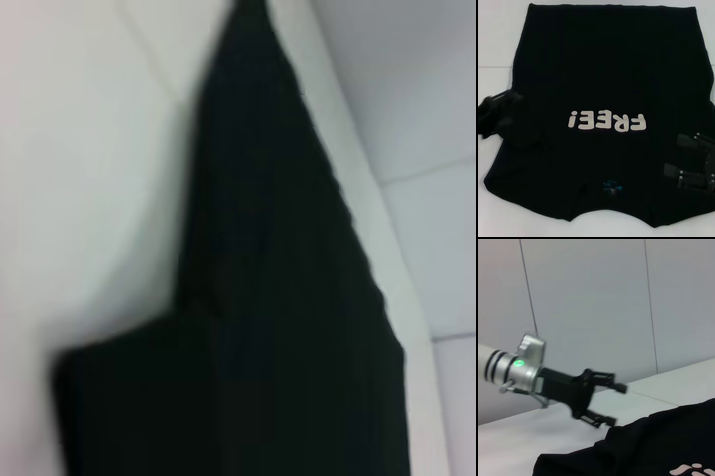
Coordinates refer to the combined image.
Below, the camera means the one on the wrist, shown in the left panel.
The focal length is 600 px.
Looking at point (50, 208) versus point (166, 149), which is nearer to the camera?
point (50, 208)

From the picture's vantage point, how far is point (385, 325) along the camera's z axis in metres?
0.731

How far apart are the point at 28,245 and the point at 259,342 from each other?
0.185 metres

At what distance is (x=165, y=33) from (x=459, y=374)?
38.56 inches

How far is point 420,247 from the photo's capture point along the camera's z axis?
3.570 feet

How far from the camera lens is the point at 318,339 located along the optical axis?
464 millimetres

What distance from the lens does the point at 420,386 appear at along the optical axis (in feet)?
3.059

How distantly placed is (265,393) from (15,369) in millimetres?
191

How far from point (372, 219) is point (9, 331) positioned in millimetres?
759

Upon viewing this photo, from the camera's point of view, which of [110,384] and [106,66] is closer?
[110,384]

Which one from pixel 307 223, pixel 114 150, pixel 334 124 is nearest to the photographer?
pixel 114 150

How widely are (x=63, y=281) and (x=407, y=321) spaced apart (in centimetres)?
83.6

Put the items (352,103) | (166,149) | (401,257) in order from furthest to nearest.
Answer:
(401,257) > (352,103) > (166,149)

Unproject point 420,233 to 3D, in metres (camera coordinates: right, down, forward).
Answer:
(0.315, -0.008, 1.070)

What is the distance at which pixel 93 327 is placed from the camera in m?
0.215

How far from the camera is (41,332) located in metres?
0.188

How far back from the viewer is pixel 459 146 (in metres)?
0.957

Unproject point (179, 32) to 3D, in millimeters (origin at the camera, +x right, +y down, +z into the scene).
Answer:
(-35, -122, 358)

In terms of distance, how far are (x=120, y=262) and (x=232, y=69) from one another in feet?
0.720

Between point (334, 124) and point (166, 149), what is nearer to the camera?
point (166, 149)

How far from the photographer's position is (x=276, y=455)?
336mm

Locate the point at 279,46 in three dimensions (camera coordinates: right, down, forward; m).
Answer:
(0.037, -0.176, 0.562)

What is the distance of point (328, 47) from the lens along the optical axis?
2.877 ft
